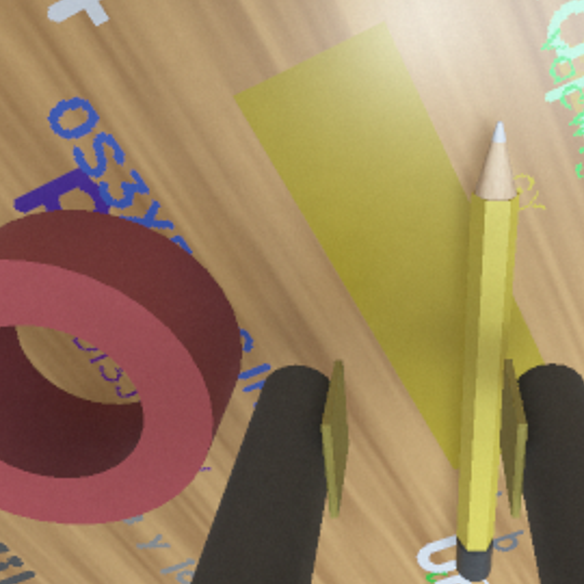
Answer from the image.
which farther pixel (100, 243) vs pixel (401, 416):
Pixel (401, 416).
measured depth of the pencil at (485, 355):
11 centimetres.
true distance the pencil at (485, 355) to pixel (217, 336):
5 centimetres.
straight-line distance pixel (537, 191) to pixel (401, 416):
6 centimetres.
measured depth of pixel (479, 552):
13 centimetres.
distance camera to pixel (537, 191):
10 centimetres.
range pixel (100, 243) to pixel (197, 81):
3 centimetres.
